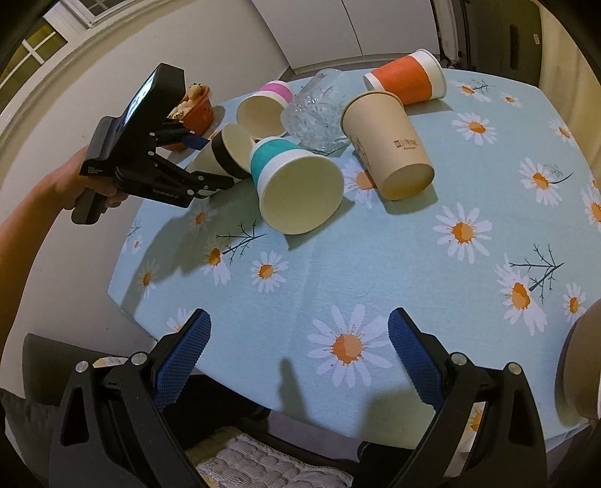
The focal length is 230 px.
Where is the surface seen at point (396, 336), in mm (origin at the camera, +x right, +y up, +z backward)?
(49, -43, -101)

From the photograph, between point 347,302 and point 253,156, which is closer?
point 347,302

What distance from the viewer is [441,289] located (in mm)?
147

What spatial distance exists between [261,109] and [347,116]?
13.4 cm

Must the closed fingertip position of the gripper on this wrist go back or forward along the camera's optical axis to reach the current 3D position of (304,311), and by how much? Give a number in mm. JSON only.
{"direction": "forward", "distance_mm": 57}

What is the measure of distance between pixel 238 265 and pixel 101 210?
0.189m

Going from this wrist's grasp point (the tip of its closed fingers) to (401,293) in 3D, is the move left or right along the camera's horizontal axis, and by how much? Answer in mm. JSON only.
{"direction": "right", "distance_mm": 77}

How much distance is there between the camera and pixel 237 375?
18.4 centimetres

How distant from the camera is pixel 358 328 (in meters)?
0.163

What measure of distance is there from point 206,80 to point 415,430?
3.882 ft

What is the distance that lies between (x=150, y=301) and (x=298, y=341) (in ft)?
0.768

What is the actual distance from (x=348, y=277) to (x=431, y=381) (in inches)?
4.79

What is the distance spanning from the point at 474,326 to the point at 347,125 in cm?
20.2

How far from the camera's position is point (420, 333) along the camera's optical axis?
0.083 meters

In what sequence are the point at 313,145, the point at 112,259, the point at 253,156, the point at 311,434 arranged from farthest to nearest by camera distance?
the point at 112,259
the point at 311,434
the point at 313,145
the point at 253,156

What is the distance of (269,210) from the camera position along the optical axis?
0.180 meters

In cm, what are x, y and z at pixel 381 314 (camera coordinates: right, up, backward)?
(6.3, -4.9, -16.0)

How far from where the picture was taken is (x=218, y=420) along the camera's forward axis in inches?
14.29

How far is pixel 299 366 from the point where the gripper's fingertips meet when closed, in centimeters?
6.9

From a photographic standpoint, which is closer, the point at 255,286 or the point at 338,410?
the point at 338,410

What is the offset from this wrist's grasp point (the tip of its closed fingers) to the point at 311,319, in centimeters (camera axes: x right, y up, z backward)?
(1.0, -2.0, -5.1)

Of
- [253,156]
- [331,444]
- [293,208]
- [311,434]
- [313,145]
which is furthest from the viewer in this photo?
[311,434]

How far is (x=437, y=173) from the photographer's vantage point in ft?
0.603

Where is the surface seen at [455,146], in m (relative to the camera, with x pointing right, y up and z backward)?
(0.167, 0.109, -0.184)

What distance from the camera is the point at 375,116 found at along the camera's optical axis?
6.41 inches

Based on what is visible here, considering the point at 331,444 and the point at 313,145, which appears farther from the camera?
the point at 331,444

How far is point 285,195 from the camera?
17.4cm
